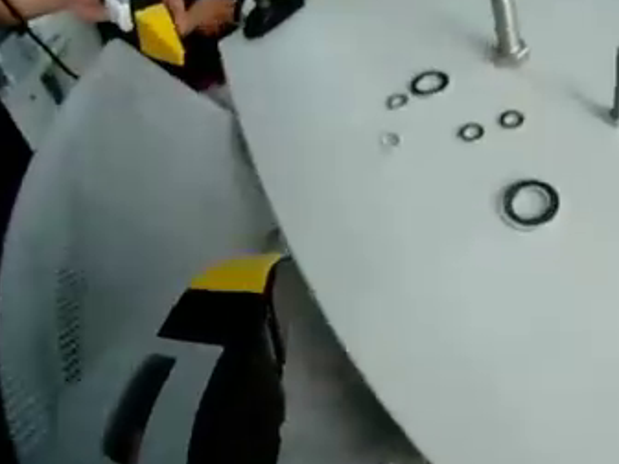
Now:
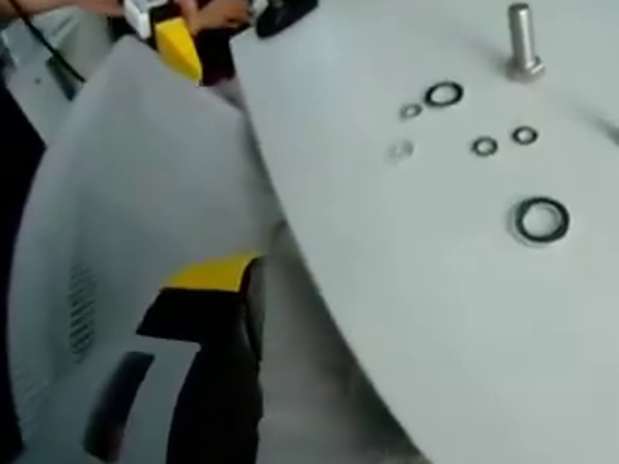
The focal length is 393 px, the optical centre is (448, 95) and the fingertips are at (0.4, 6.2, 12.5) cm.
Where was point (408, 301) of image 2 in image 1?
[398, 292]
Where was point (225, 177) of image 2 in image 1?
[218, 175]
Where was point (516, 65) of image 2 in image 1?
[501, 50]
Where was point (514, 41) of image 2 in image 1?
[498, 26]
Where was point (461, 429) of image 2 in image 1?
[457, 424]
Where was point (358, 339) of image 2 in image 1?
[350, 338]
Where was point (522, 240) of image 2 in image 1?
[511, 224]
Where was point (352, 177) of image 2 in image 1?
[341, 169]
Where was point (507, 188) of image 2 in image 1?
[495, 173]
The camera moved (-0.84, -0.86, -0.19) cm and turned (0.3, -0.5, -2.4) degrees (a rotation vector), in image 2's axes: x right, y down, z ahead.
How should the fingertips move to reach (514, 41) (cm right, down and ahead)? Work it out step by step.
Same point in image 1: (498, 26)
Lens distortion: small
Without the rotation = (498, 26) rotated by (-0.3, 0.5, 2.4) degrees = (504, 30)
Shift in y = 30 - 41 = -11 px
Pixels from centre = 30 - 95 = -65 px
Depth = (focal length × move down - pixels from centre × move ahead) / shift = (393 × (-0.86) - (-65) × (-0.19)) / (-11) = (-337.98 - 12.35) / (-11) = -350.33 / (-11) = 31.8 cm
Right of the camera ≈ 5.5 cm
Down from the camera ≈ -4.4 cm
From the fingertips = (right, down, depth) - fingertips = (5.5, -4.4, 31.8) - (0.4, 6.2, 12.5) = (5.1, -10.6, 19.3) cm
Between the fingers? no
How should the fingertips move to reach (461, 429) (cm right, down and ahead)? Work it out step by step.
Same point in image 1: (457, 424)
Lens distortion: too large to triangulate
Estimated depth ≈ 13.8 cm
Right of the camera ≈ 0.6 cm
Down from the camera ≈ 16.1 cm
From the fingertips = (right, down, depth) - fingertips = (0.6, 16.1, 13.8) - (0.4, 6.2, 12.5) = (0.2, 9.9, 1.3) cm
Between the fingers? no
